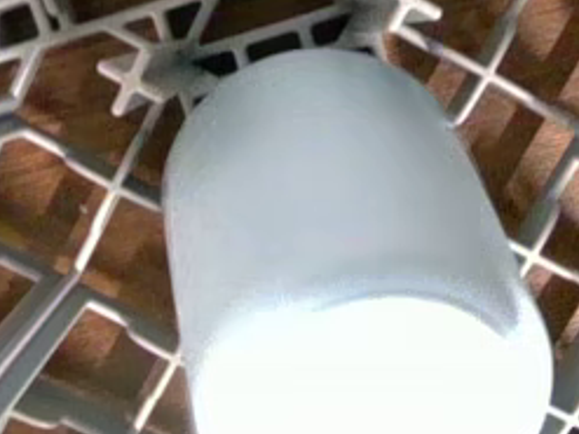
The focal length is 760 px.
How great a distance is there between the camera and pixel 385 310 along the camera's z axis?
0.382 feet

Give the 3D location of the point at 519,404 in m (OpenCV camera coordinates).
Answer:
(0.037, 0.030, 0.123)

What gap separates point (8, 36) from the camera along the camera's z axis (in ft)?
0.705

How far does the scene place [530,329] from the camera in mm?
123

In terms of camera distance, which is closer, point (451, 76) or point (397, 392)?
point (397, 392)

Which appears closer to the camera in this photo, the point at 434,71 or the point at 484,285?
the point at 484,285

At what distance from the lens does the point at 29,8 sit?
0.212 m

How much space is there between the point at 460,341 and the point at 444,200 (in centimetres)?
2.6

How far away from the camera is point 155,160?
224 mm

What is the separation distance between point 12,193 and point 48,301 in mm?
46

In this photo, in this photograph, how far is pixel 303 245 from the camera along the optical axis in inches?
4.81

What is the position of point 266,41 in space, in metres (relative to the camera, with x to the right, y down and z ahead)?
(-0.007, -0.050, 0.212)

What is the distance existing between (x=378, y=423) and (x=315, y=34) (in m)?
0.123

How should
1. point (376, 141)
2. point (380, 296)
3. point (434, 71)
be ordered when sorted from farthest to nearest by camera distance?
1. point (434, 71)
2. point (376, 141)
3. point (380, 296)

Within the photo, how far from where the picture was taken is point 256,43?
0.212m

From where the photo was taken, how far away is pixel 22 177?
230 mm

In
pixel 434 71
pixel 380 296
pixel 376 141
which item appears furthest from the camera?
pixel 434 71

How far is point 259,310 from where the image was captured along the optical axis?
0.390 feet

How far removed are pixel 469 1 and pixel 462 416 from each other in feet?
0.449

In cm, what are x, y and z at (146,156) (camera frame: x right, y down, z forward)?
(-4.2, -1.8, 22.3)

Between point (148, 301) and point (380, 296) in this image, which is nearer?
point (380, 296)

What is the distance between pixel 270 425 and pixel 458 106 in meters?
0.123
